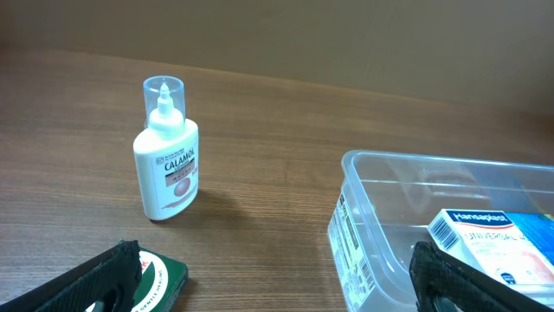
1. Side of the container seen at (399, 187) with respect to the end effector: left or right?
right
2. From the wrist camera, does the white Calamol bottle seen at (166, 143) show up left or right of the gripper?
left
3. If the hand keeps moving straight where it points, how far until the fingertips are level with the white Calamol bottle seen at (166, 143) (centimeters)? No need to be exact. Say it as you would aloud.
fourteen centimetres
